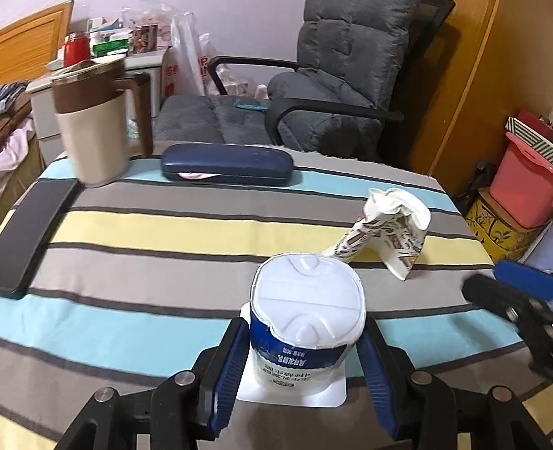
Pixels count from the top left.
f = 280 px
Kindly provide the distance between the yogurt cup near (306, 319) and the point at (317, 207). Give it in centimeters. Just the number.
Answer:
20.4
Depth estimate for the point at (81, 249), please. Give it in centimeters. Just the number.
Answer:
20.4
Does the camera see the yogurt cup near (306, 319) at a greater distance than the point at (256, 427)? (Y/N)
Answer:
N
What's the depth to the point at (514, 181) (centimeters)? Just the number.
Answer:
56.1
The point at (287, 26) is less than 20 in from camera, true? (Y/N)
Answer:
N
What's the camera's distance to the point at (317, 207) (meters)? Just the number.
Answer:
0.292
